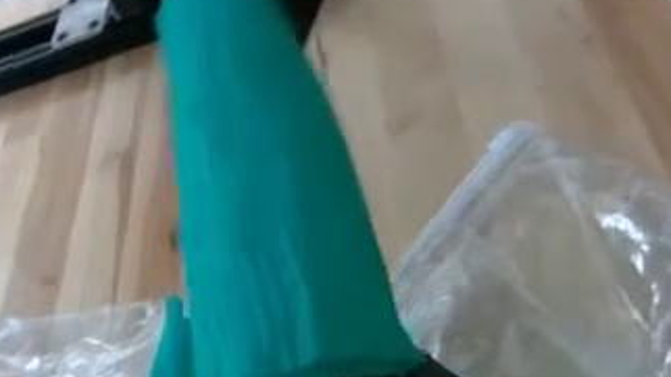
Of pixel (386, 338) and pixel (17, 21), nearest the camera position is pixel (386, 338).
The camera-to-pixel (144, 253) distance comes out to 422 millimeters.
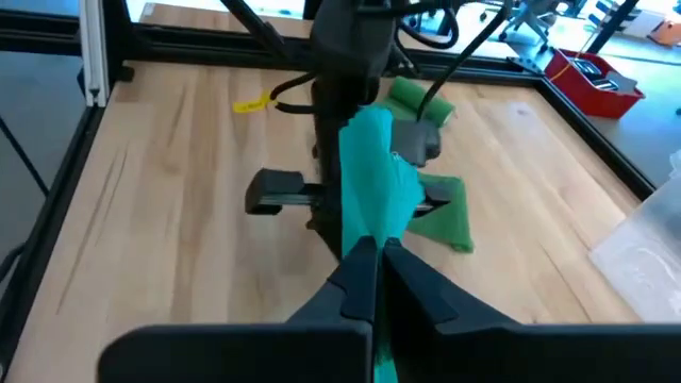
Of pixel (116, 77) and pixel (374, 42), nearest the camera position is pixel (374, 42).
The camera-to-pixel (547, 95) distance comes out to 658 millimeters.
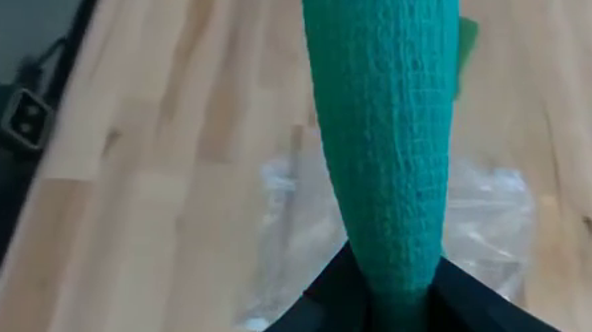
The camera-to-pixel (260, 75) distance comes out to 461 millimeters.
